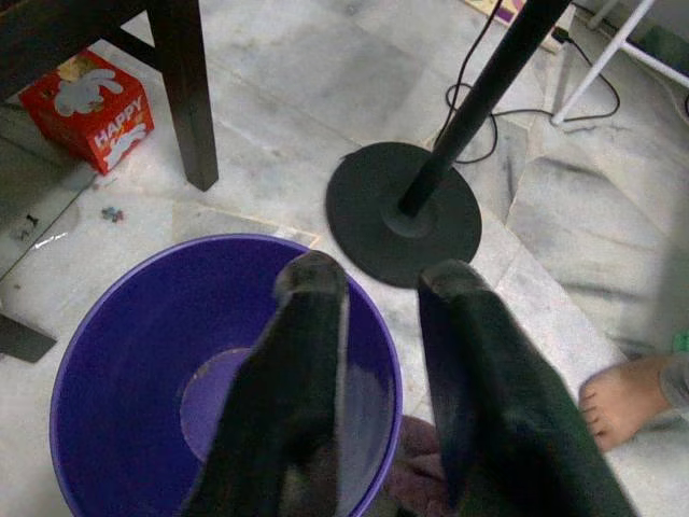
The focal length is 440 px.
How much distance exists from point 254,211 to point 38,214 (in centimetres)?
31.9

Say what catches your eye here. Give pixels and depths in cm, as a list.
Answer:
- red tissue box [88, 108]: 63.3 cm

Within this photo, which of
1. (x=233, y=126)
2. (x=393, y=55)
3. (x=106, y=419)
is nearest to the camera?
(x=106, y=419)

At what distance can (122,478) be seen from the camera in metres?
0.367

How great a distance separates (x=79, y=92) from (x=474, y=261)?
2.230 ft

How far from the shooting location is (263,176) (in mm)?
765

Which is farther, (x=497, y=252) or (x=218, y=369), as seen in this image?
(x=497, y=252)

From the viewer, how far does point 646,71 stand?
3.620 ft

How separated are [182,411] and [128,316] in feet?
0.833

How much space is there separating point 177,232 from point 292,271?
66.4 cm

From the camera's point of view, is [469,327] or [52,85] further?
[52,85]

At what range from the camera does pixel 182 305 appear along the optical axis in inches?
17.55

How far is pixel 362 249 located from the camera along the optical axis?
0.732 metres

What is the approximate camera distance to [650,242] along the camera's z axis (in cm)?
89.9

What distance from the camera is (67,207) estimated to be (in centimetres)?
67.5

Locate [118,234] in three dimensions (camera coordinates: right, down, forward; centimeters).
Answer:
(-34.8, -3.4, 68.0)

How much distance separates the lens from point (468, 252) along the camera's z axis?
773 mm

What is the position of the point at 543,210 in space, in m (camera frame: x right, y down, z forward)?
(0.392, -0.089, 0.866)
